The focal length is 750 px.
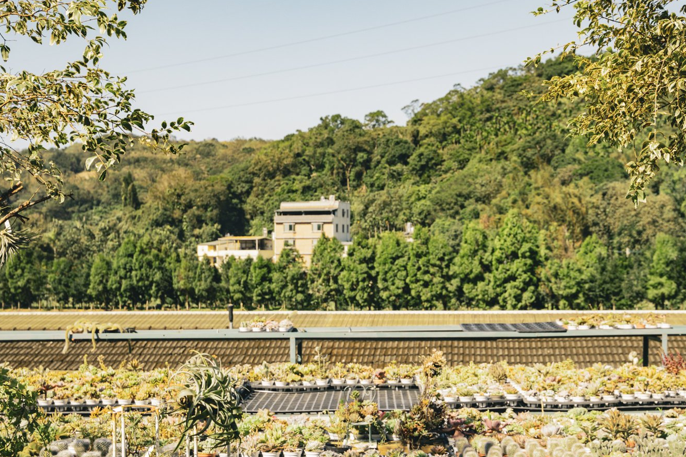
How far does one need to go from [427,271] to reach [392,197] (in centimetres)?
2028

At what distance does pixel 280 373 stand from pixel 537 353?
460 cm

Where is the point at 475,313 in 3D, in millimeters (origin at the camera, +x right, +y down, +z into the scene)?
(4992, 3198, 28018)

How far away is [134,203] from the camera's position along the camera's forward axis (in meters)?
66.3

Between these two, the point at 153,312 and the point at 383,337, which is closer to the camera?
the point at 383,337

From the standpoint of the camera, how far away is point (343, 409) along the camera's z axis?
24.1 ft

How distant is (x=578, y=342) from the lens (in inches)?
479

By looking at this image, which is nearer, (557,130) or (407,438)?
(407,438)

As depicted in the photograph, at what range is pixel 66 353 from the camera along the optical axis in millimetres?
12833

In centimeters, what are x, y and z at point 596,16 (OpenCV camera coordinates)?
(199, -166, 580)

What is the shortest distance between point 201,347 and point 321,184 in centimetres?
5299

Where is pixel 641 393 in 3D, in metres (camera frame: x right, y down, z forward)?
(3.46, 1.92, 8.48)

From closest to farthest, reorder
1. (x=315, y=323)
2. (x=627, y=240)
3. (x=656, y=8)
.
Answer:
(x=656, y=8)
(x=315, y=323)
(x=627, y=240)

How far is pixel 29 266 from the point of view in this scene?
3910cm

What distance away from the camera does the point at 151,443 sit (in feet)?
21.5

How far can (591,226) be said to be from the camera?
40.7 meters

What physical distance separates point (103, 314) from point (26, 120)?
27586 millimetres

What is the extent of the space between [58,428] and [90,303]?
1364 inches

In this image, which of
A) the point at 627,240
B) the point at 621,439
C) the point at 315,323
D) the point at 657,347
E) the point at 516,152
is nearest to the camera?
the point at 621,439

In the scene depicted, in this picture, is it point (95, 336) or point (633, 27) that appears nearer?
point (633, 27)

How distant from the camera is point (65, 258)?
41.4m

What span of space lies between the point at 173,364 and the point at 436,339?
4.27 m

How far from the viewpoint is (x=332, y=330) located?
12766mm
